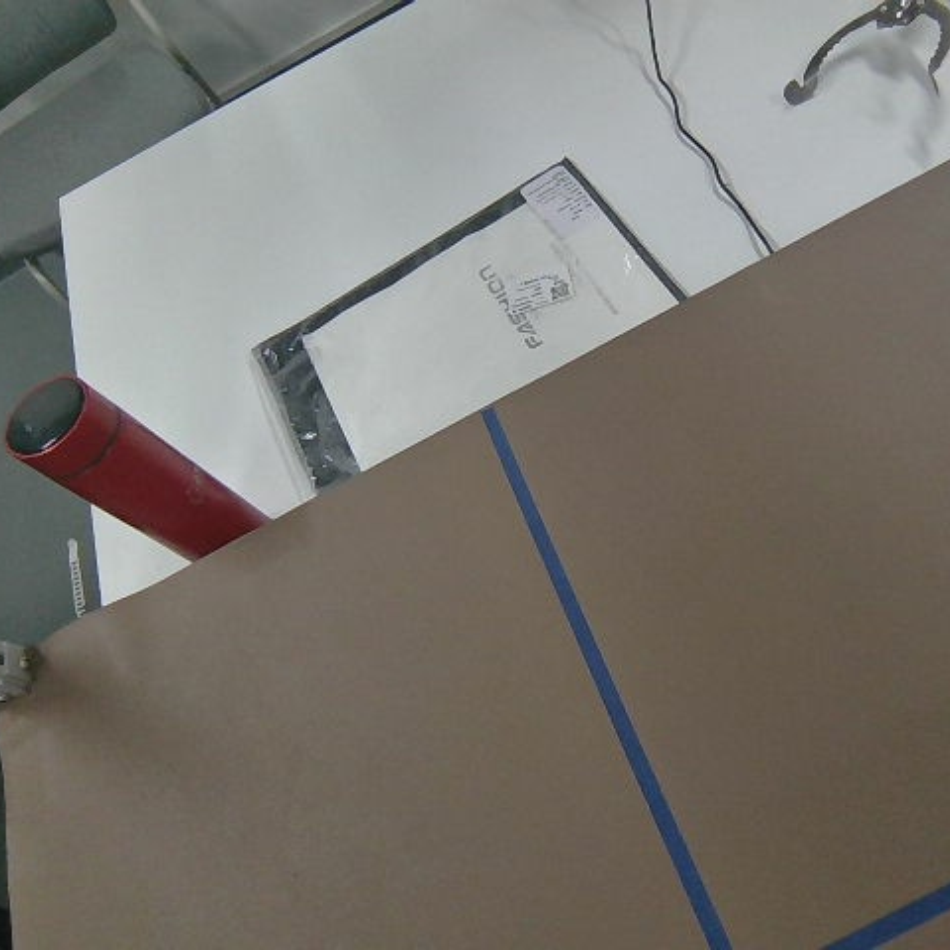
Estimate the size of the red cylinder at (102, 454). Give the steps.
Physical size ≈ 16.4 cm
Edges: (23, 401), (230, 540)
Size in the image = √((230 - 23)² + (540 - 401)²) = 249 px
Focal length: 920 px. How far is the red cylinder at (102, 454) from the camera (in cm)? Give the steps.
Depth = focal length · physical size / size in the image = 920 · 16.4 / 249 = 60.6 cm
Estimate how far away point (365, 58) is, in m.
1.075
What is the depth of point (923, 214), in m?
0.630
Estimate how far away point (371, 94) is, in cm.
104.0
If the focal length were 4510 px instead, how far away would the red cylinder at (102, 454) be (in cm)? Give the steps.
Depth = focal length · physical size / size in the image = 4510 · 16.4 / 249 = 297.0 cm
